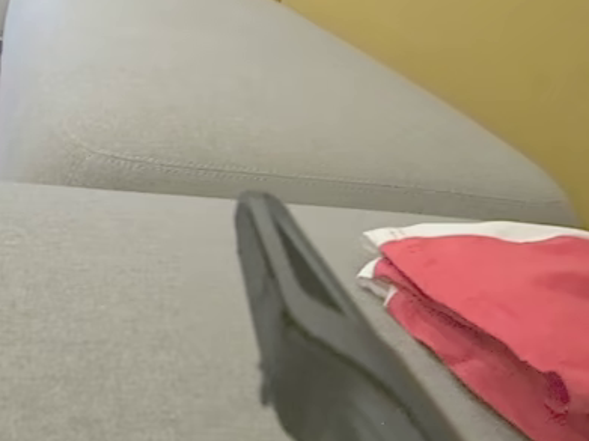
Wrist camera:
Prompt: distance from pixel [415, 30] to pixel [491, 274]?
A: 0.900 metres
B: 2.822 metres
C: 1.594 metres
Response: A: 0.900 metres

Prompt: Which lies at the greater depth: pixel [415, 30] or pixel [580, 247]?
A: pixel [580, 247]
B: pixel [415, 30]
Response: B: pixel [415, 30]

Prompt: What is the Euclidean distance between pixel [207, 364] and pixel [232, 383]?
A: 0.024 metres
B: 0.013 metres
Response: B: 0.013 metres

